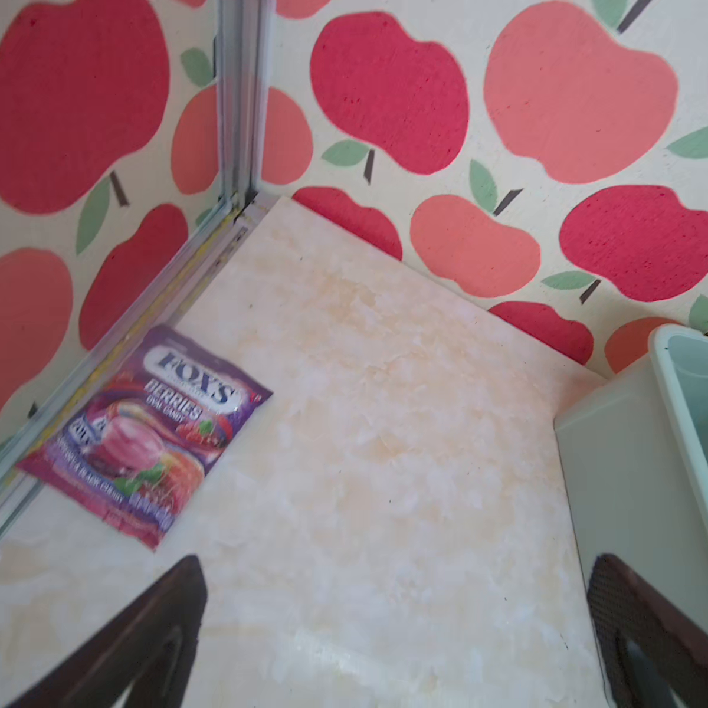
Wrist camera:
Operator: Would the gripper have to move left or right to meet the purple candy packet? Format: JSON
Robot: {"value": "left"}
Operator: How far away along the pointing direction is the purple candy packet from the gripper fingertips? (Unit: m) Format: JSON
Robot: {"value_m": 0.199}
